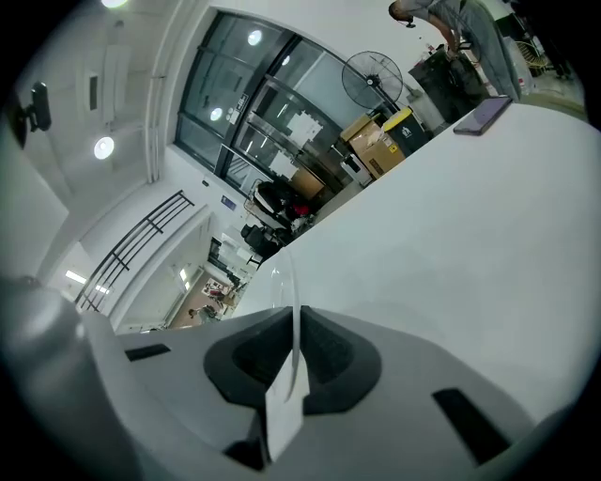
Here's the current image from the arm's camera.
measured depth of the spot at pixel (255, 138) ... 8.2 ft
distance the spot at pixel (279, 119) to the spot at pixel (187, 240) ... 12.7 ft
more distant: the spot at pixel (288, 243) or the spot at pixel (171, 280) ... the spot at pixel (171, 280)
